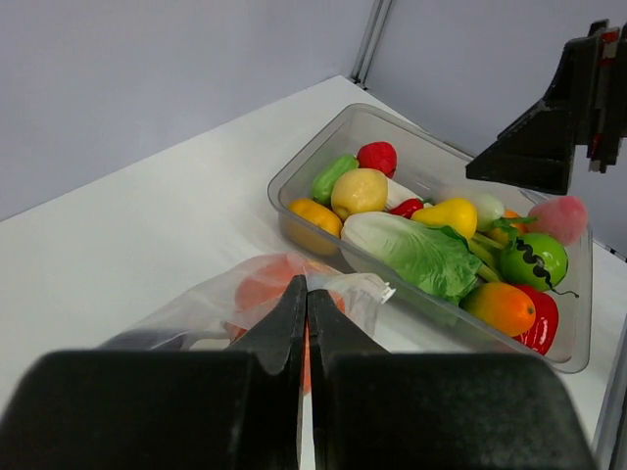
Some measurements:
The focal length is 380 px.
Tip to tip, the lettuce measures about 6.2 inches.
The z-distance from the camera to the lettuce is 17.3 inches.
